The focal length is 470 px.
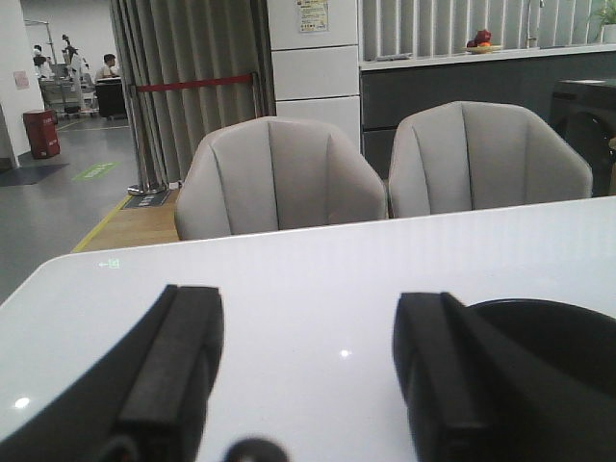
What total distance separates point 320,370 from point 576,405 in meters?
0.46

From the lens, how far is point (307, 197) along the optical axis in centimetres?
116.5

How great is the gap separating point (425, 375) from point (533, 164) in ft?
3.94

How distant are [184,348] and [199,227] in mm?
987

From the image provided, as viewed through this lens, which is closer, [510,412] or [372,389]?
[510,412]

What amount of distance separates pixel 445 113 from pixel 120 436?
1248mm

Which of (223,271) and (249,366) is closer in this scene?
(249,366)

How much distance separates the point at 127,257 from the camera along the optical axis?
81.7 centimetres

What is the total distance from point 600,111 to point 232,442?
6.794 ft

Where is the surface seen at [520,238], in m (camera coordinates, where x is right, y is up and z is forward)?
(0.353, -0.048, 0.794)

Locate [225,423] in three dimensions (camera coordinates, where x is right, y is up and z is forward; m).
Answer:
(-0.077, -0.198, 0.442)

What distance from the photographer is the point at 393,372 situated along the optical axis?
0.49 metres

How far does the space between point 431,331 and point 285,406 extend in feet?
1.30

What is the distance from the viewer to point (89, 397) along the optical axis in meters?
0.07

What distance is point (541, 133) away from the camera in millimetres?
1154

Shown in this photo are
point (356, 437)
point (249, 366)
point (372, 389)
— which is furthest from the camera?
point (249, 366)

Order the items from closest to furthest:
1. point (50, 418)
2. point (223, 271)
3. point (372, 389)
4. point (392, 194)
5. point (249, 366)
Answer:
point (50, 418)
point (372, 389)
point (249, 366)
point (223, 271)
point (392, 194)

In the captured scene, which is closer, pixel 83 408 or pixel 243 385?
pixel 83 408

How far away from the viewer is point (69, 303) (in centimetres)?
67.9

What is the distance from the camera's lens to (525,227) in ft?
2.74

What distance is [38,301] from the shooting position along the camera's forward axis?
0.69 meters

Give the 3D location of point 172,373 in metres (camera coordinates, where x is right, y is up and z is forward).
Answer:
(-0.024, -0.029, 0.083)

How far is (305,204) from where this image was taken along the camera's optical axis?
1.17 metres
